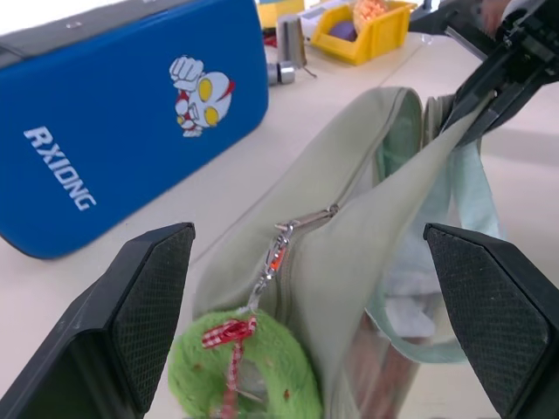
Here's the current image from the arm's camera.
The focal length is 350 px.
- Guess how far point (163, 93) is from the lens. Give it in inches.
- 14.2 inches.
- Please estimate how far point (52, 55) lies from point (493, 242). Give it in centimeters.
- 34.2 centimeters.
